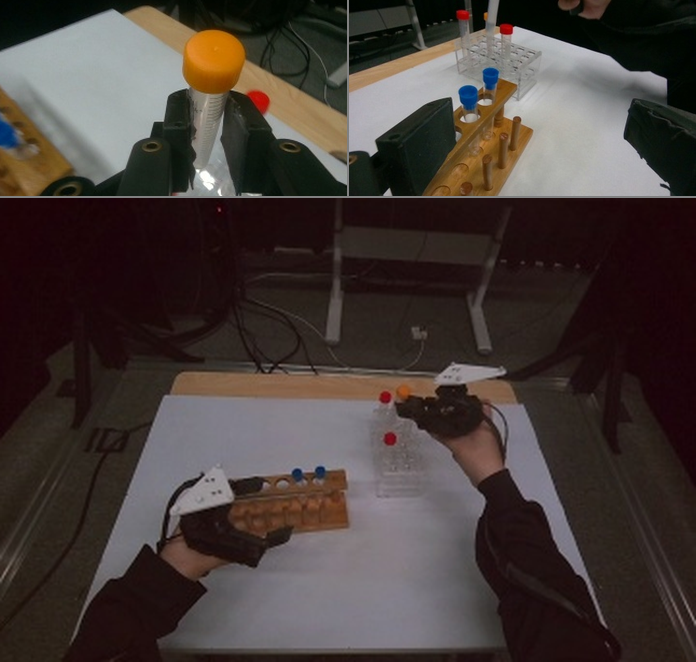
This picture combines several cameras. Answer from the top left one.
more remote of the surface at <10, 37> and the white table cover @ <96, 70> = The surface at <10, 37>
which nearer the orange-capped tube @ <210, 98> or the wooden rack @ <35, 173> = The orange-capped tube
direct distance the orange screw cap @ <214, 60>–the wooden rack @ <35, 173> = 19 centimeters
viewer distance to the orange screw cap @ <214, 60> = 7 centimeters
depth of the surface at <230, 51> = 7 centimeters
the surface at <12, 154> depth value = 20 centimeters
